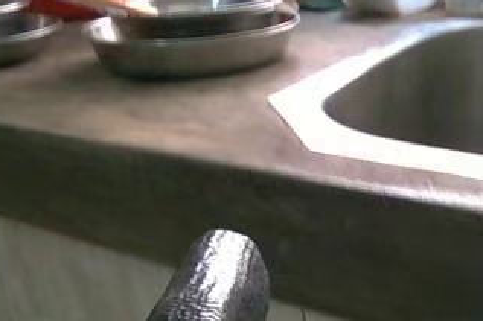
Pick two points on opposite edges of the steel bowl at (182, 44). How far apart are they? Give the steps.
Physical size ~ 15.4 cm
Opposite edges: (96, 50), (288, 38)
Apparent size = sqrt((288 - 96)**2 + (50 - 38)**2) = 192 px
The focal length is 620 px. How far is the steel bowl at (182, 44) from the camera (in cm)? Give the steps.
Distance = focal length * physical size / apparent size = 620 * 15.4 / 192 = 49.7 cm
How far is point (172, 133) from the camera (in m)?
0.37
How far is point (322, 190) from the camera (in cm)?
29.4
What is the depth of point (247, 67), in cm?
50.8
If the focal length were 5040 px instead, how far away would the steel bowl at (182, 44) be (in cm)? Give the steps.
Distance = focal length * physical size / apparent size = 5040 * 15.4 / 192 = 404.2 cm
